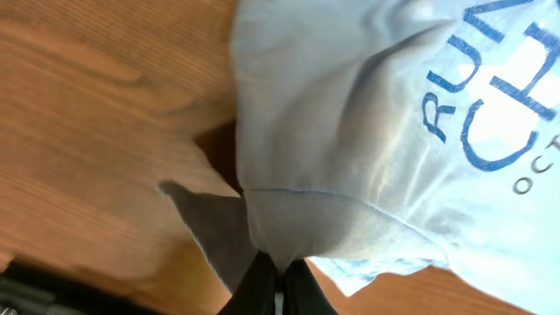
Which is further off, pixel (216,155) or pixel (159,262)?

Pixel (159,262).

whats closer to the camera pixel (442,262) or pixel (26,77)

Pixel (26,77).

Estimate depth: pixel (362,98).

19.5 centimeters.

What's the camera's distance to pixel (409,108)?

19.8 centimeters.

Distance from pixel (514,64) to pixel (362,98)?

10.4 centimeters.

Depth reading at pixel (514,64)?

18.9 centimeters.

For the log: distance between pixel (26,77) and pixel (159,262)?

17.2 centimeters.

